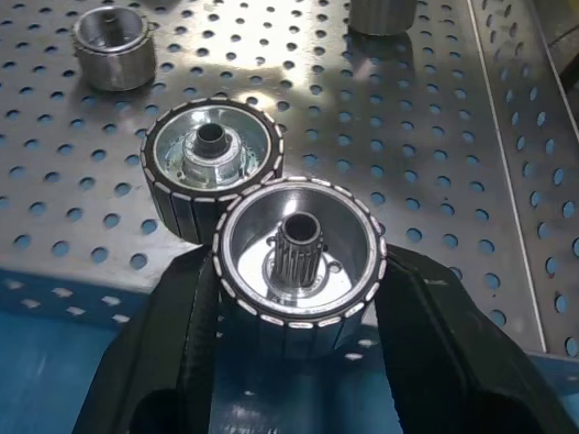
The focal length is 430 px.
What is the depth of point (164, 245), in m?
0.160
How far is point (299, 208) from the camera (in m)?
0.106
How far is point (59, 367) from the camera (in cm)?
13.9
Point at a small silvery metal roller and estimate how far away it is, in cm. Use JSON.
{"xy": [113, 46], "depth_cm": 19.0}
